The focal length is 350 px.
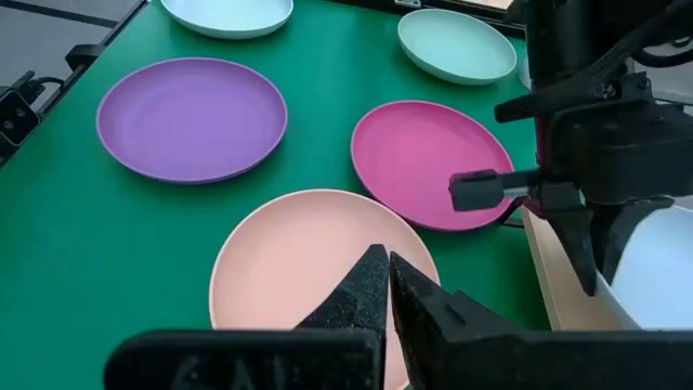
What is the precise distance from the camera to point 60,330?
0.849ft

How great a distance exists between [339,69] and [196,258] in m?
0.33

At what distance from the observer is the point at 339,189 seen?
0.38 m

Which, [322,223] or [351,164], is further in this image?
[351,164]

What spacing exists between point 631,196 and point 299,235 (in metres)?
0.25

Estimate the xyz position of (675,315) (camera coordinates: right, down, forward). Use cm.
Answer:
(28.2, 10.3, 30.0)

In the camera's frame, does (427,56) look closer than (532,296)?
No

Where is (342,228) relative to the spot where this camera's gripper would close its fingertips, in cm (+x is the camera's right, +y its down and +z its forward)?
(-1.6, 1.3, 23.7)

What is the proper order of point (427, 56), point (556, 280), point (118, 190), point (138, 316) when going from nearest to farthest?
point (138, 316)
point (556, 280)
point (118, 190)
point (427, 56)

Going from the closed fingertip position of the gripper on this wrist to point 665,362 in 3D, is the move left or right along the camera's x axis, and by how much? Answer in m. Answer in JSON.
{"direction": "right", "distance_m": 0.021}

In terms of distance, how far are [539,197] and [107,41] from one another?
53.8 centimetres

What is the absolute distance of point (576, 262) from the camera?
0.820ft

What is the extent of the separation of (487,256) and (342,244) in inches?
6.02

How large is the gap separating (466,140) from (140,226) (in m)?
0.38

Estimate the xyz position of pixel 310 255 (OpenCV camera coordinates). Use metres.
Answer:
(-0.035, 0.054, 0.325)

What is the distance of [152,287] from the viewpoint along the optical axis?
28.8 centimetres

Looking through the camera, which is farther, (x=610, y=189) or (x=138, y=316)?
(x=138, y=316)

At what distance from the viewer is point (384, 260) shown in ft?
0.30

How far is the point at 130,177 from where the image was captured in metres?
0.34

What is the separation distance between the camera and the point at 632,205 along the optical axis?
219 mm

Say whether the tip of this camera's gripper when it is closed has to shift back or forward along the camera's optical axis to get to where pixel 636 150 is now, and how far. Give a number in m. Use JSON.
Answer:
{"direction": "forward", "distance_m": 0.058}

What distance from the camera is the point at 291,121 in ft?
1.40

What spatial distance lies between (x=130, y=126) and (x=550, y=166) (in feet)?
1.29

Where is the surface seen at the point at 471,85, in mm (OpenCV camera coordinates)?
(188, -170, 534)

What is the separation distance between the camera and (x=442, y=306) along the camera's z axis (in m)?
0.07

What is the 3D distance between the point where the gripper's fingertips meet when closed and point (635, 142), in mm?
149

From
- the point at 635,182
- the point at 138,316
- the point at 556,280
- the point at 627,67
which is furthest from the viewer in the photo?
the point at 556,280
